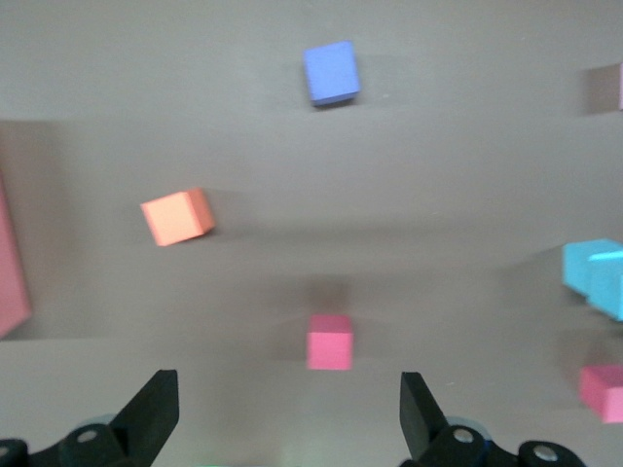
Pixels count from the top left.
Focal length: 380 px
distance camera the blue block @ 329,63 0.446 meters, roughly.
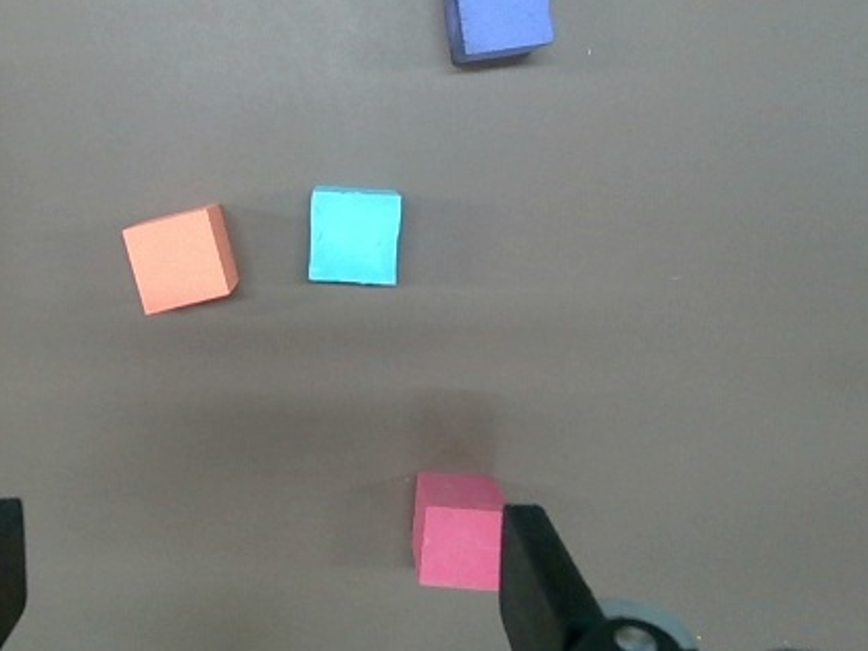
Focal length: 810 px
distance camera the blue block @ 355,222 0.540 meters, roughly.
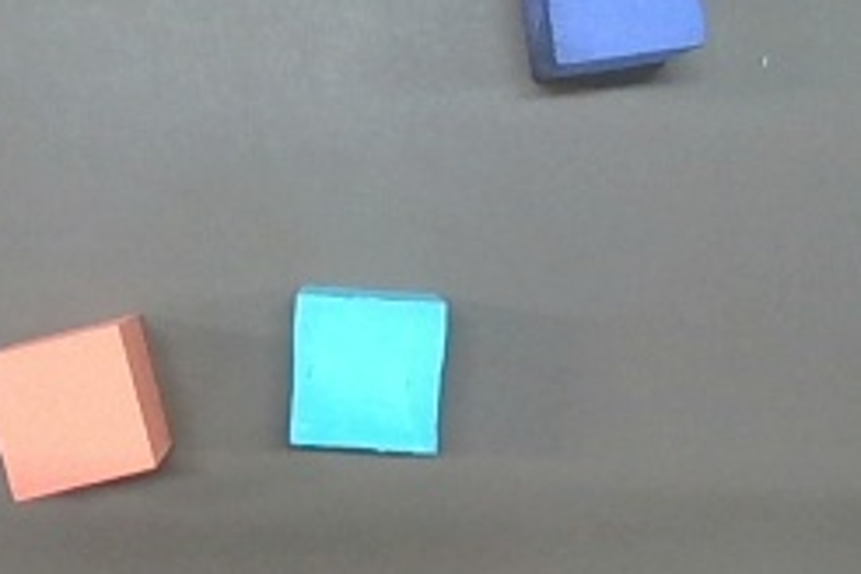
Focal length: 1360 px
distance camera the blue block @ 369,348 0.537 meters, roughly.
